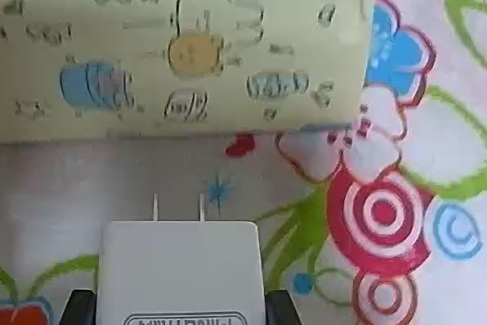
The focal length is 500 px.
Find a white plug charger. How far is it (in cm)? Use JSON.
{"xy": [178, 314], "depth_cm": 10.6}
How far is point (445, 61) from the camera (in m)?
0.241
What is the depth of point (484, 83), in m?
0.234
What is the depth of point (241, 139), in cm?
23.0
